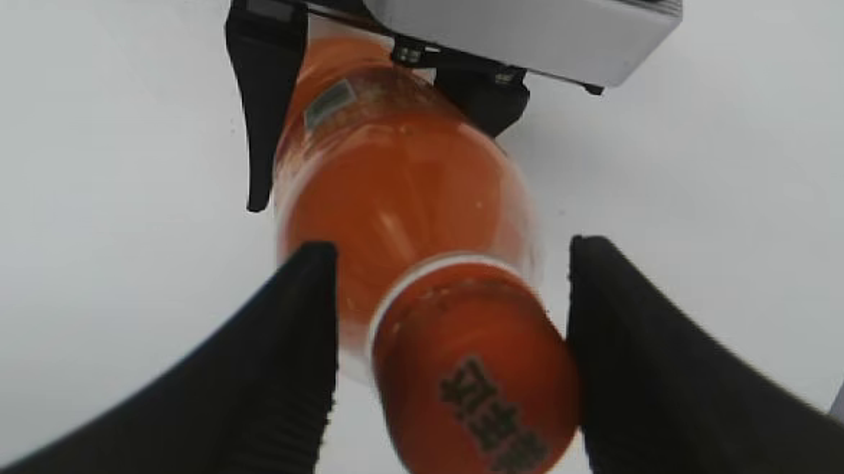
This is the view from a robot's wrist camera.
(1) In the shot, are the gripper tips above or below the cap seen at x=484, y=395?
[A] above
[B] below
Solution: A
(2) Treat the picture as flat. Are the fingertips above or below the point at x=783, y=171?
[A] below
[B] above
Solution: A
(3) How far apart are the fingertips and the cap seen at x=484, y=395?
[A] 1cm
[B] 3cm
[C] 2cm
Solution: B
